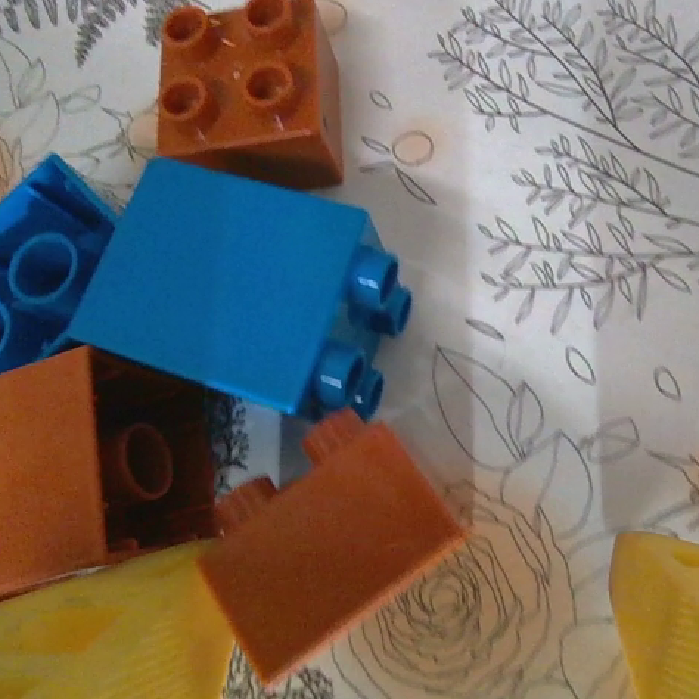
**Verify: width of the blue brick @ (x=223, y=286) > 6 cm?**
nope

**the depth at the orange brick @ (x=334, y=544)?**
7.3 cm

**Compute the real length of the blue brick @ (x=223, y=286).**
4.9 cm

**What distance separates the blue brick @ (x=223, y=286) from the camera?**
8.4 cm

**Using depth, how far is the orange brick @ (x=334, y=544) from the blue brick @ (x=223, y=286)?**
4.0 cm

